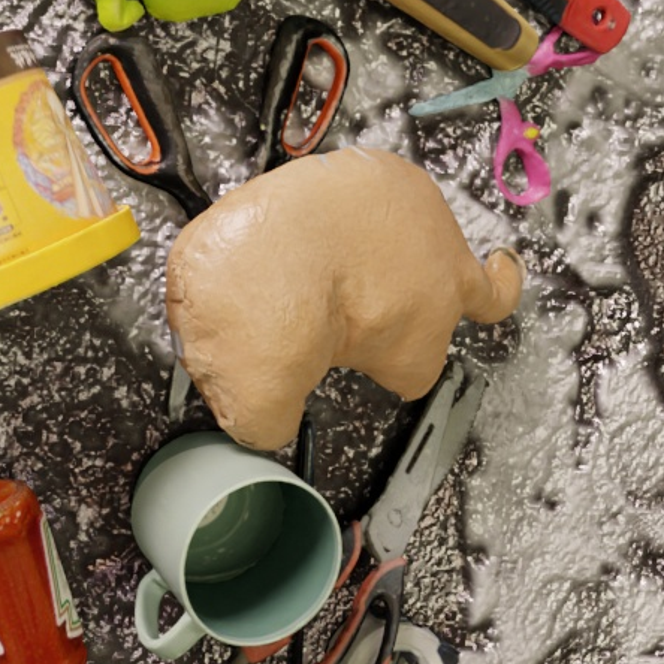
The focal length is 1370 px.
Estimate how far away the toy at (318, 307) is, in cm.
71.7
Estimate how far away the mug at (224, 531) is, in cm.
69.8
